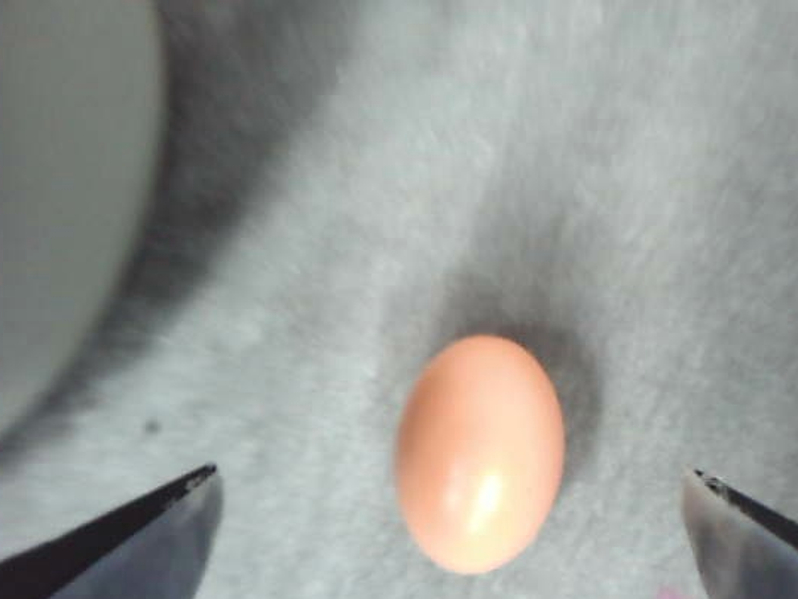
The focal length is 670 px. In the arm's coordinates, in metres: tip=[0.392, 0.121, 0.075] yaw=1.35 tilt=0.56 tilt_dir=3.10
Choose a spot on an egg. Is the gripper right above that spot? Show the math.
Egg: at (479, 446)
Spot straight below the gripper: (475, 483)
Gap right in the image: about 0.001 m
Gap up in the image: about 0.008 m
Image right, in the arm's axes = (cos(yaw), sin(yaw)) = (cos(1.35), sin(1.35)) = (0.219, 0.976)
Image up, in the arm's axes = (-sin(yaw), cos(yaw)) = (-0.976, 0.219)
Move = gap right * image right + gap up * image up = 0.001 * (0.219, 0.976) + 0.008 * (-0.976, 0.219) = (-0.008, 0.003) m
Target = tip + move = (0.392, 0.121) + (-0.008, 0.003) = (0.384, 0.124) m
Length of the move = sqrt((-0.008)^2 + 0.003^2) = 0.009 m
Lined up (within 0.02 m)? 0.009 < 0.02, so yes
